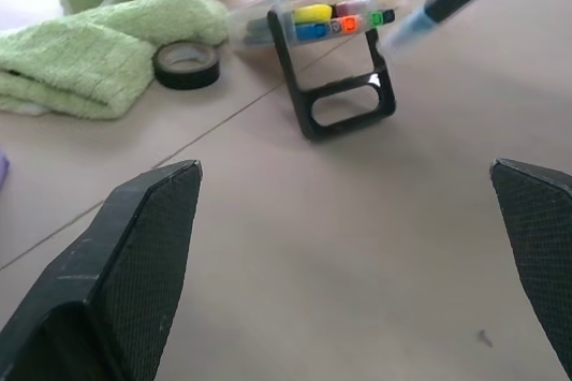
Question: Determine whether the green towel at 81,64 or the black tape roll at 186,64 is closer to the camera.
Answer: Between the green towel at 81,64 and the black tape roll at 186,64, the one that comes first in depth is the green towel.

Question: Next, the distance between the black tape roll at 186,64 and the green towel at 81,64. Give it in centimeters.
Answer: As the crow flies, the black tape roll at 186,64 to the green towel at 81,64 is 7.6 cm.

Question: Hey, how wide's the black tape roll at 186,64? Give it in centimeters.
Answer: For the black tape roll at 186,64, the width is 4.9 cm.

